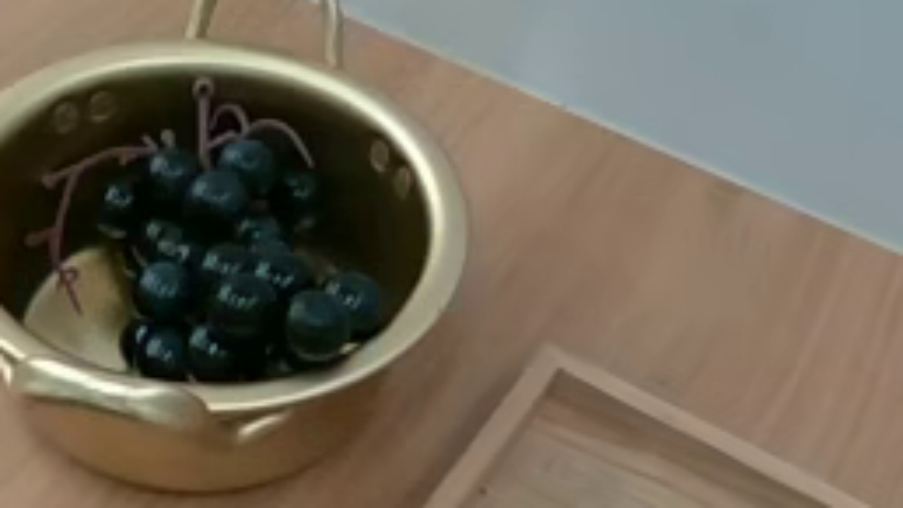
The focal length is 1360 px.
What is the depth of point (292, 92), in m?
0.468
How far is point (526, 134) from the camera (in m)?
0.561
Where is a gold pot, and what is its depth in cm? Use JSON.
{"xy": [180, 436], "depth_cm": 37.6}
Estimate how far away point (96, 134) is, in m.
0.474
